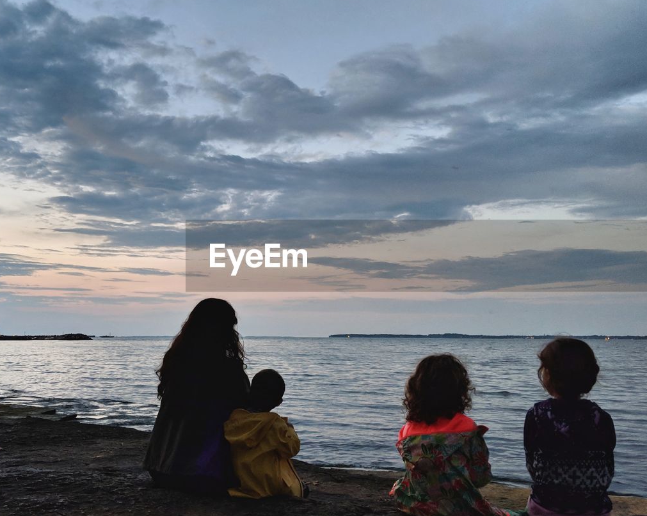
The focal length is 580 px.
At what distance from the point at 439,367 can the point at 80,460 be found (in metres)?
5.15

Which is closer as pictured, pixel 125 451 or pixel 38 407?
pixel 125 451

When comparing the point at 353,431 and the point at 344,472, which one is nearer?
the point at 344,472

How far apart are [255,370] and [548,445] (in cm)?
3611

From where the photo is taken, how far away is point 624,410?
57.8 feet

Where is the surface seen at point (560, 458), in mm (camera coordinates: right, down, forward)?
(1776, 1510, 4385)

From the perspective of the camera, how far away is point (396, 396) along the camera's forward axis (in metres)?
21.0

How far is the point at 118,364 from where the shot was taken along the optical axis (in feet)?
144

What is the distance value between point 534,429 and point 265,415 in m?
2.26

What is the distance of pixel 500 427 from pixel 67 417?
9.82 m

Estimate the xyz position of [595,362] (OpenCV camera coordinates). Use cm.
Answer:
(199, 78, 430)

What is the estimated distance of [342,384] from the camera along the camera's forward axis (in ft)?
84.1

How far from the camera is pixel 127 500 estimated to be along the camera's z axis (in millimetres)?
5185

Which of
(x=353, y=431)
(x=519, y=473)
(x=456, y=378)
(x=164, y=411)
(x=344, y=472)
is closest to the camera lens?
(x=456, y=378)

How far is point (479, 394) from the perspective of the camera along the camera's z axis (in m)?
22.4

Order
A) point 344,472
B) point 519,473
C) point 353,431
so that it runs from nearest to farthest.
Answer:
point 344,472
point 519,473
point 353,431

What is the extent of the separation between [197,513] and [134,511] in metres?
0.55

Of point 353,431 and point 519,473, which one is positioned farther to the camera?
point 353,431

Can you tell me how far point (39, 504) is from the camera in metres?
4.99

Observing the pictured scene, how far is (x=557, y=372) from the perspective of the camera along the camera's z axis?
174 inches

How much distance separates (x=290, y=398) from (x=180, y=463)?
48.2ft

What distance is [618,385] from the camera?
1059 inches

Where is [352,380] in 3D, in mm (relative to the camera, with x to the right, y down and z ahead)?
(1427, 6040, 28349)
